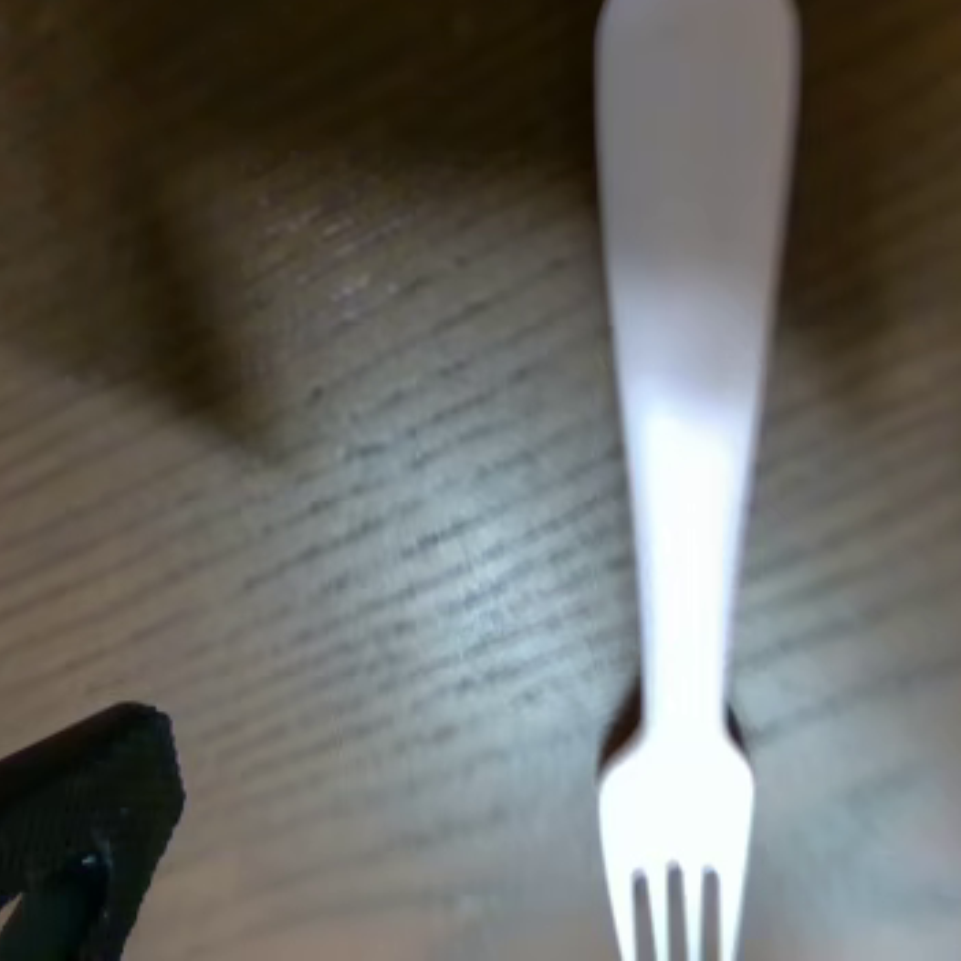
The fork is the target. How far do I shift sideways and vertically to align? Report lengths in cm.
Right 1.3 cm; up 7.4 cm.
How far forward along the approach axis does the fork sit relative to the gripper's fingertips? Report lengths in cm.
Roughly 3.8 cm.
